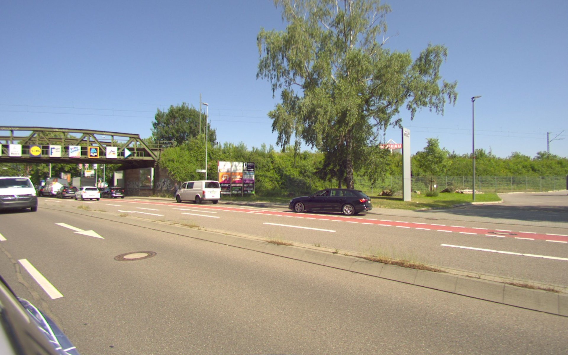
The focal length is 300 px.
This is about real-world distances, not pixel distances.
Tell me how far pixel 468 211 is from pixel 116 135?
41039mm

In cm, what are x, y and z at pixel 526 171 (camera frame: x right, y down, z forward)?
(4235, -89, 5064)

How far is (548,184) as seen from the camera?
152 feet

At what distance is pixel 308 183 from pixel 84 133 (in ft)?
100.0

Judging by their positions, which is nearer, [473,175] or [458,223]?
[458,223]

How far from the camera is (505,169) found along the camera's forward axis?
49.5 meters

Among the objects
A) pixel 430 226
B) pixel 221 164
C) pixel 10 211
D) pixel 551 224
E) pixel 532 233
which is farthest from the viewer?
pixel 221 164

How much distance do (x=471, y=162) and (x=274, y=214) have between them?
156 feet

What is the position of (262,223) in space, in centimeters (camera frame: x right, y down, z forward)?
(-66, 178, 1147)

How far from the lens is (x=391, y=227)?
34.7 ft

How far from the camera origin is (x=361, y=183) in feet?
131

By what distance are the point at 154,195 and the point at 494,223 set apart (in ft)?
123

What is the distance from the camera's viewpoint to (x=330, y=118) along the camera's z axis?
65.1ft

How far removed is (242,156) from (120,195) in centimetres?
1697

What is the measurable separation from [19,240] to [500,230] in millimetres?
14944

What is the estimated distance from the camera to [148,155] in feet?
138

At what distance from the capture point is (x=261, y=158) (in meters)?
42.4

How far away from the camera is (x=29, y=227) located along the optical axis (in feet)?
34.2

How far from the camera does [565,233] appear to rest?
9795 millimetres

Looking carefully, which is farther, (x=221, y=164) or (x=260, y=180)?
(x=260, y=180)

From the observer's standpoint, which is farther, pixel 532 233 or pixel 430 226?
pixel 430 226

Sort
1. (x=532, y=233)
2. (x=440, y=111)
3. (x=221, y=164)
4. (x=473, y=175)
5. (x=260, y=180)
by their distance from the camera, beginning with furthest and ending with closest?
(x=473, y=175), (x=260, y=180), (x=221, y=164), (x=440, y=111), (x=532, y=233)

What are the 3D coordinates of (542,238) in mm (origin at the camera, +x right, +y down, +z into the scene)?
(7486, 1725, 8408)
